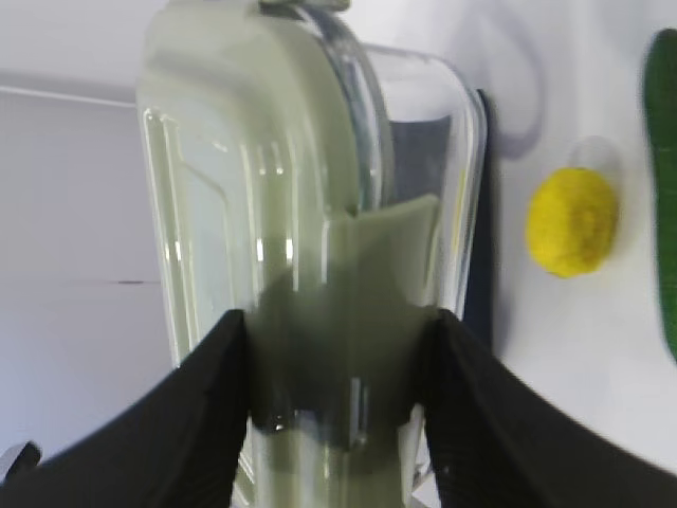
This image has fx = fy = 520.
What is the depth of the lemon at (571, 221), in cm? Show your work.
Real size ≈ 6.8 cm
Edges: (560, 276), (582, 168)
Apparent size = √((582 - 560)² + (276 - 168)²) = 110 px
Depth = focal length · real size / apparent size = 520 · 6.8 / 110 = 32.1 cm
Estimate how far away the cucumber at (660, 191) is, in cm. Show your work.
Real size ≈ 13.6 cm
Edges: (660, 32), (660, 301)
Apparent size = 301 - 32 = 269 px
Depth = focal length · real size / apparent size = 520 · 13.6 / 269 = 26.3 cm
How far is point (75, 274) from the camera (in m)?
1.062
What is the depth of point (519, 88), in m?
0.409
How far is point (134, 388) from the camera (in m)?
1.093
